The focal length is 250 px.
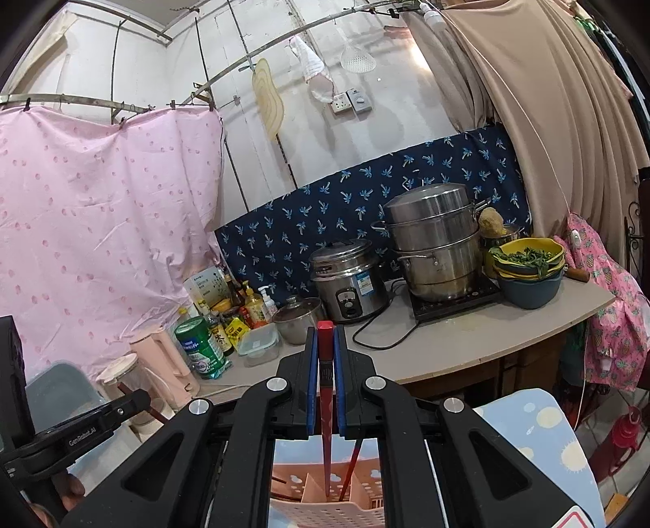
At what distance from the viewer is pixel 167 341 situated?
56.9cm

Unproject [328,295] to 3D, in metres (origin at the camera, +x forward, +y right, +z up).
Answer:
(0.852, 0.006, -0.075)

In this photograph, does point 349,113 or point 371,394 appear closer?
point 371,394

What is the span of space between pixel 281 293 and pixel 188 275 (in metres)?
0.477

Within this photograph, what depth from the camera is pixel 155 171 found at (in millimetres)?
826

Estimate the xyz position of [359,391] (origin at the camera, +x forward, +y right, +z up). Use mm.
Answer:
(76, 11, -39)

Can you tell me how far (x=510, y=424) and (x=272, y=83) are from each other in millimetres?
1220

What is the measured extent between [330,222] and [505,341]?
31.42 inches

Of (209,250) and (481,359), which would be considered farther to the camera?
(209,250)

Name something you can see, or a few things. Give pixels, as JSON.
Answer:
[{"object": "red chopstick", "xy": [325, 386]}]

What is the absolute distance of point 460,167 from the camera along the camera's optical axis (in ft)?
2.844

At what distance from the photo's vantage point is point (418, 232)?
0.642m

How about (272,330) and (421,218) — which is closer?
(421,218)

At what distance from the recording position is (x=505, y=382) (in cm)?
60.9

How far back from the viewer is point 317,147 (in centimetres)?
107.0

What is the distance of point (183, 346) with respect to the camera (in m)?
0.733

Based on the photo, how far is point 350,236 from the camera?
105.1 cm

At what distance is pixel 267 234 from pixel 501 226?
0.968 metres
